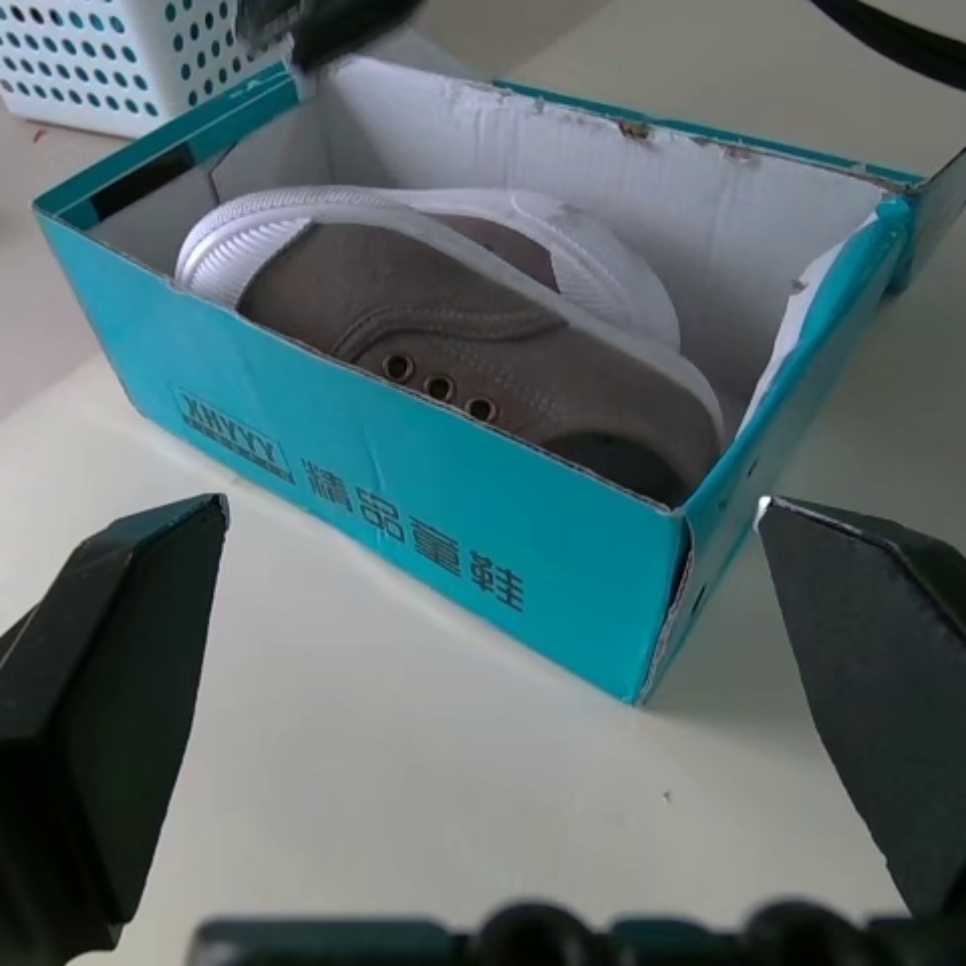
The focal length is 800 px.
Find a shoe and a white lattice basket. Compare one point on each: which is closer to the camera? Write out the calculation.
Shoe: at (443, 300), depth ≈ 21.6 cm
White lattice basket: at (99, 65), depth ≈ 43.4 cm
Comparison: 21.6 < 43.4
Answer: shoe
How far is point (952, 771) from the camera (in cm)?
6.7
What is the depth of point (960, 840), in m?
0.066
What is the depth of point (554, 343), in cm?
21.3
